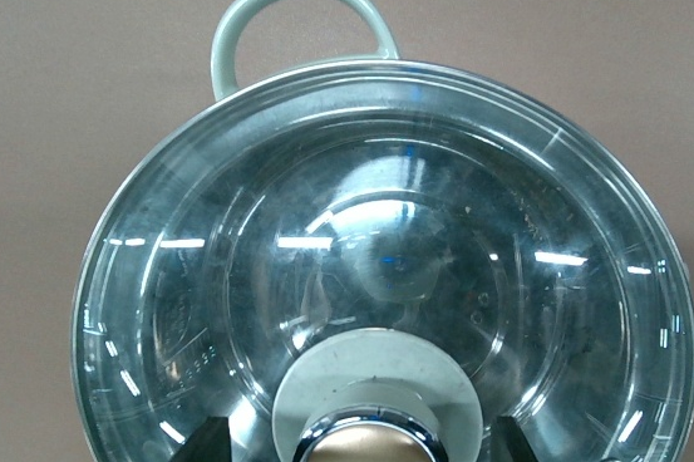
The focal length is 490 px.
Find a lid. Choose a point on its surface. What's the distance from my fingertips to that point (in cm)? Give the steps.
Where the fingertips would meet: pixel (361, 431), depth: about 16.4 cm
Lid: pixel (403, 198), depth: about 21.1 cm
Forward = object depth - fingertip depth = 21.1 - 16.4 = 4.7 cm
Right of the fingertips: about 1.5 cm
Down from the fingertips: about -8.3 cm
Total distance = sqrt(forward^2 + right^2 + down^2) = sqrt(4.7^2 + 1.5^2 + (-8.3)^2) = 9.7 cm
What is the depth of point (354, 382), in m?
0.149
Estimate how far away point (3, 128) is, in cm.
30.9
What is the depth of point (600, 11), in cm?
28.4
